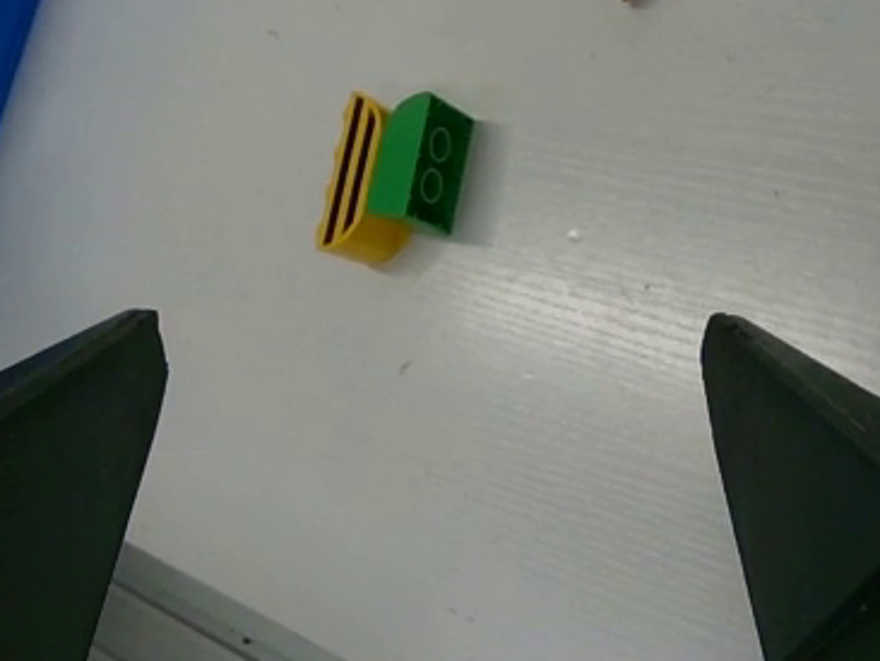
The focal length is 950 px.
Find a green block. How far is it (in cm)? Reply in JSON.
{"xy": [426, 140], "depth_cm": 34.5}
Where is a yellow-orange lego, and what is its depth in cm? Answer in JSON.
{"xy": [352, 234], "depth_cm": 34.9}
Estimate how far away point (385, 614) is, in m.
0.340
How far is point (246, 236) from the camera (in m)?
0.419
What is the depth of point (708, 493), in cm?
29.0
